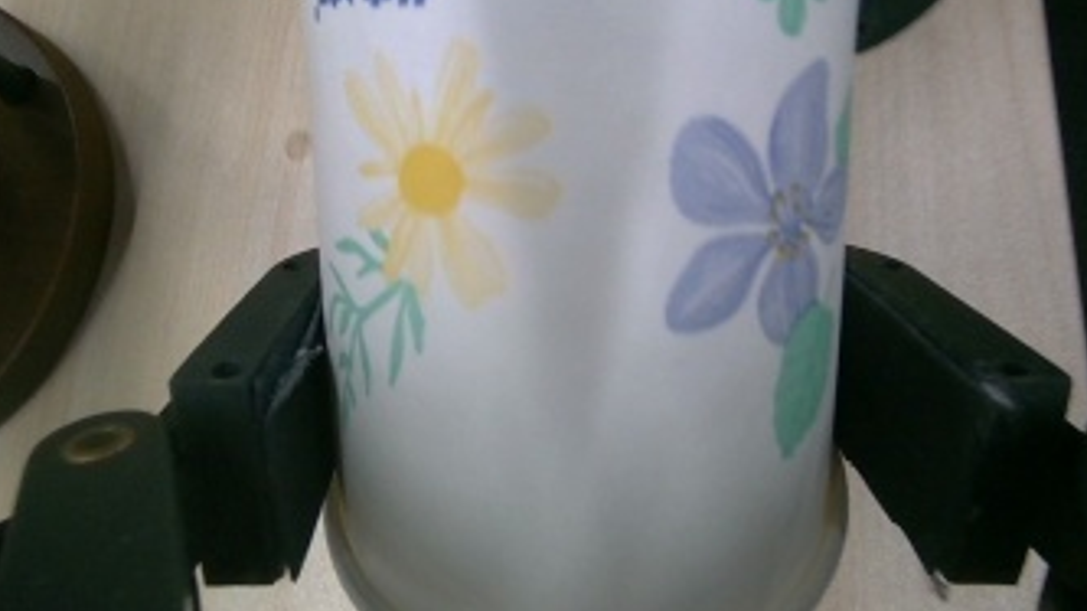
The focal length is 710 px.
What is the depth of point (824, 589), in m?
0.067
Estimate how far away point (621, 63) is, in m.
0.048
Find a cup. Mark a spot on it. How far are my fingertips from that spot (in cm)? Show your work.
Where the fingertips would meet: at (576, 292), depth ≈ 11.4 cm
Cup: at (579, 11), depth ≈ 4.7 cm
Forward = object depth − fingertip depth = 4.7 − 11.4 = -6.7 cm
Right of the fingertips ≈ -0.5 cm
Down from the fingertips ≈ -2.3 cm
Straight-line distance = √(forward² + right² + down²) = √((-6.7)² + (-0.5)² + (-2.3)²) = 7.1 cm
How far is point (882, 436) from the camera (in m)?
0.069
